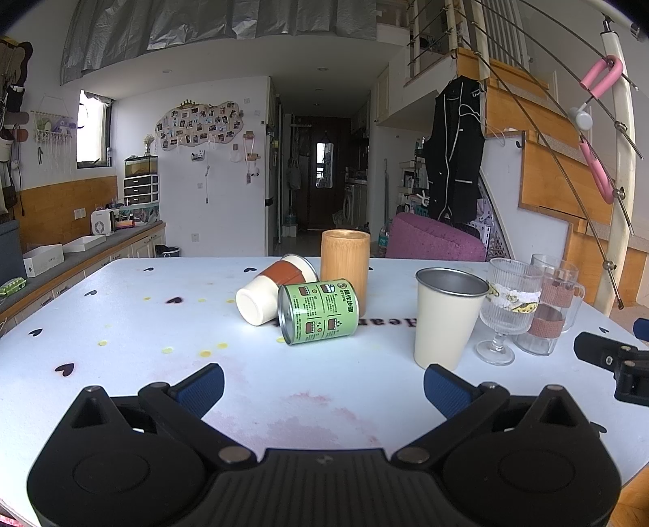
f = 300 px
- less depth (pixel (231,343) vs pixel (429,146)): Pixel (231,343).
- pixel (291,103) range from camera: 3.4 meters.
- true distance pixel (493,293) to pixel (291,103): 4.1 meters.
